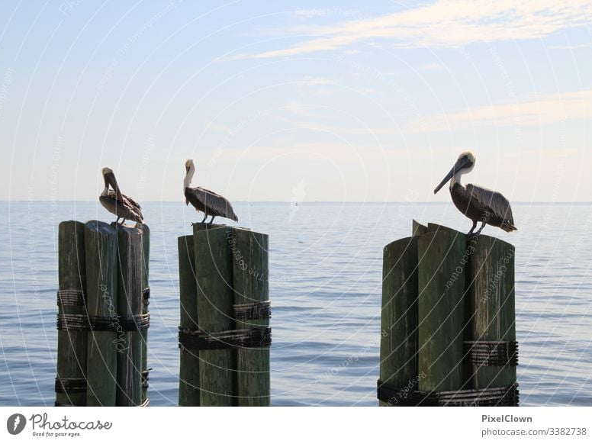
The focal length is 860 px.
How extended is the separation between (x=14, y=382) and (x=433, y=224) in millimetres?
11891

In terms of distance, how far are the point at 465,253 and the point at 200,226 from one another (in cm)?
480

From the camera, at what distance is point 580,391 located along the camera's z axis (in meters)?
16.4

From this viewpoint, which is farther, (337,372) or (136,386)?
(337,372)

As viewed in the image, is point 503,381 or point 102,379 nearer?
point 503,381

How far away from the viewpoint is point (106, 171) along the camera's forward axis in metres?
15.2

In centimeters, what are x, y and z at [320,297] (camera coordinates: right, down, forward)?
(77, 234, 2664)

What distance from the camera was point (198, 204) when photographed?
14.6 meters

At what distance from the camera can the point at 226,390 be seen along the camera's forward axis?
9.24 metres

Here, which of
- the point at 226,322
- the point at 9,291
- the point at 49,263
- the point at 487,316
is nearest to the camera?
the point at 487,316

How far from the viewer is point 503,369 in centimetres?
735

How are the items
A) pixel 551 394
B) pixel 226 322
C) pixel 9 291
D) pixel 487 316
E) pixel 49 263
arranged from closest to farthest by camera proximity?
pixel 487 316 → pixel 226 322 → pixel 551 394 → pixel 9 291 → pixel 49 263

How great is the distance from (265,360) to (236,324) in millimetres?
519

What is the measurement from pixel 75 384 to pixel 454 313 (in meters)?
4.98

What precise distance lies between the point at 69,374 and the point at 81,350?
1.00 ft

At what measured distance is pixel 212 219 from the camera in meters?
14.8

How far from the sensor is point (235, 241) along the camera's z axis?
29.7 ft

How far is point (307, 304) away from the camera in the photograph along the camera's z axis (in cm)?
2500

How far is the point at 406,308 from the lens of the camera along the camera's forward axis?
24.7 feet

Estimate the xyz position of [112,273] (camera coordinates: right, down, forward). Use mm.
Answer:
(-2121, 595, 9893)

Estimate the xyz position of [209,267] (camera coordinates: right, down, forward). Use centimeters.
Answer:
(-92, 48, 911)

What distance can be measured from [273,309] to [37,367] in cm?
772

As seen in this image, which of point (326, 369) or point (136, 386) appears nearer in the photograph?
point (136, 386)
